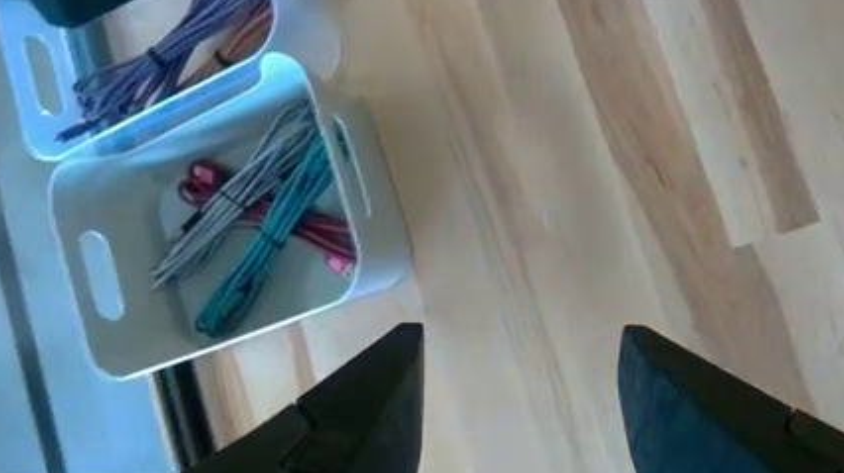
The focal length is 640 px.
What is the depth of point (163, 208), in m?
0.45
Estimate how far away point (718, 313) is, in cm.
34.2
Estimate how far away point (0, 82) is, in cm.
176.3
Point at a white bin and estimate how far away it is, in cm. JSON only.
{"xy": [119, 210], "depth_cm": 43.0}
